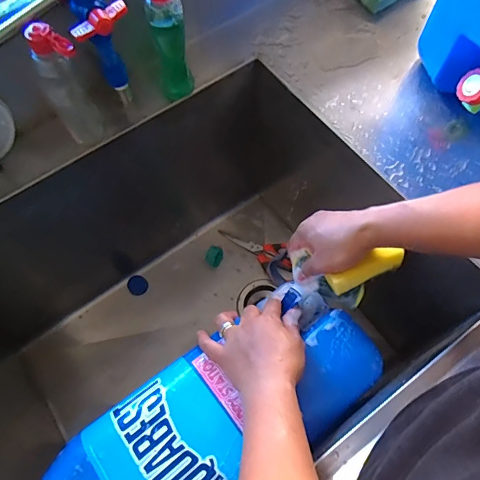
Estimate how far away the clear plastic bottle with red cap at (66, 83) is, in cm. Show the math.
Edges: (38, 21), (88, 144)
Physical size ≈ 16.2 cm
Apparent size = √((88 − 38)² + (144 − 21)²) = 133 px
Focal length ≈ 410 px
Distance = focal length × physical size / apparent size = 410 × 16.2 / 133 = 49.9 cm
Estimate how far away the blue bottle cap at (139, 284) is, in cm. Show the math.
Edges: (126, 285), (148, 285)
Physical size ≈ 4.6 cm
Apparent size = 148 − 126 = 22 px
Distance = focal length × physical size / apparent size = 410 × 4.6 / 22 = 85.7 cm
